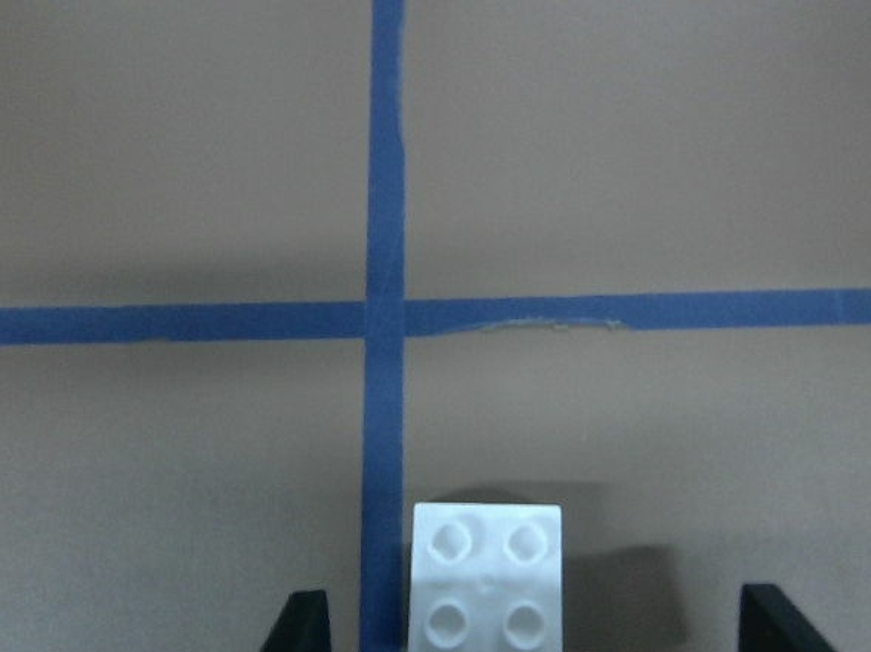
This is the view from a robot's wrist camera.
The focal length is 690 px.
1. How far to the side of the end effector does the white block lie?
Left by 11 mm.
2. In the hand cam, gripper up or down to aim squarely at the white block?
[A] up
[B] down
A
